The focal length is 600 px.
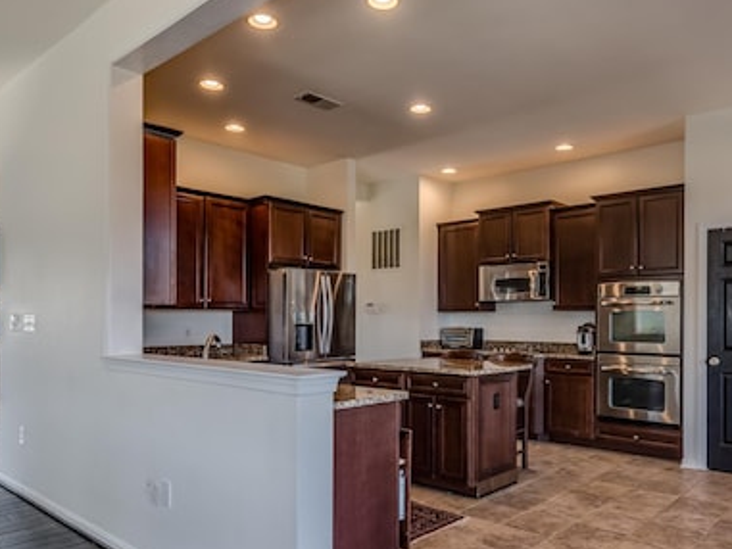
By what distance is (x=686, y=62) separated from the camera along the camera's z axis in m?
3.97

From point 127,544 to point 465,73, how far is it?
358 centimetres

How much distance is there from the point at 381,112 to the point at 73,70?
2261 millimetres

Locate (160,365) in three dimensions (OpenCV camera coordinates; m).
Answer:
(-0.97, 0.44, 2.93)

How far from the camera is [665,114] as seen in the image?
499 centimetres

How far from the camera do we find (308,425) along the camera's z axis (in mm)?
2228

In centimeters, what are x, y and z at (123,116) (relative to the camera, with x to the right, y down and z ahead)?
(-131, -85, 351)

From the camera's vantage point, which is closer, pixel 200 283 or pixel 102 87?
pixel 102 87

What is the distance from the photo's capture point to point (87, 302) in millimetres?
3558

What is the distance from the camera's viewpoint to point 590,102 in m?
4.76

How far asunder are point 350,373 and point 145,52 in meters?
2.74

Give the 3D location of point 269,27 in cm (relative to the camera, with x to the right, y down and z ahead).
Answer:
(-54, -142, 369)

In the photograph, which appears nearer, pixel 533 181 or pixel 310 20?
pixel 310 20

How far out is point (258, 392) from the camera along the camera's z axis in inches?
92.8

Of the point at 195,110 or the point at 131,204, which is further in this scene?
the point at 195,110

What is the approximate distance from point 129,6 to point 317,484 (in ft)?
8.57

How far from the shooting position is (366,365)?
4.81 metres

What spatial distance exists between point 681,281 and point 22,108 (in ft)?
17.3

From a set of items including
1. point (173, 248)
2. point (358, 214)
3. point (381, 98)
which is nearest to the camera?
point (173, 248)

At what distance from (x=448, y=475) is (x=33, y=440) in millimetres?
2801

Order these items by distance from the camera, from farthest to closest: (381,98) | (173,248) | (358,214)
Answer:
(358,214) → (381,98) → (173,248)

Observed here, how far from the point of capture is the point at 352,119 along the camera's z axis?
209 inches

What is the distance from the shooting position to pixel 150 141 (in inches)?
160
